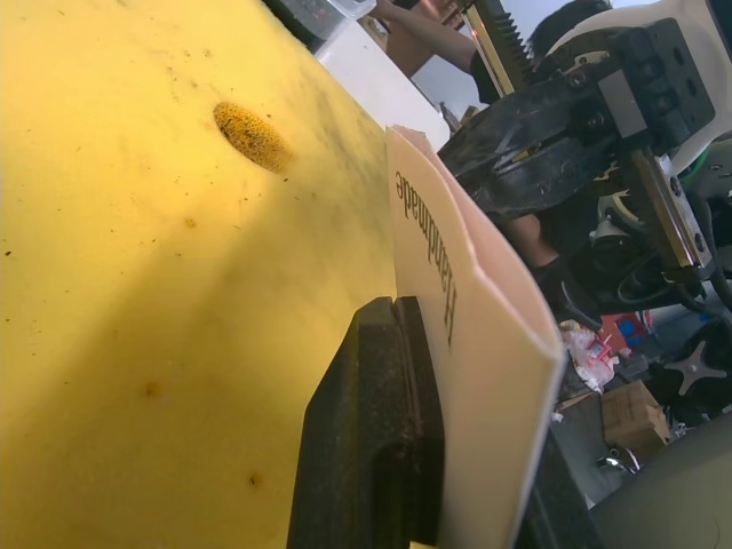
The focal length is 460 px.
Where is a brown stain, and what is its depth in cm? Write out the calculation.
Pixel: (253, 136)
Endpoints: (213, 111), (290, 162)
Span in pixels = sqrt((290 - 213)**2 + (162 - 111)**2) = 92 px
Real span ~ 4.2 cm
Depth = focal length * real span / span in pixels = 460 * 4.2 / 92 = 21.0 cm
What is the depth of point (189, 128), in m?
0.18
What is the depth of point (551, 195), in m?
0.13
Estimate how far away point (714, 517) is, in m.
0.18
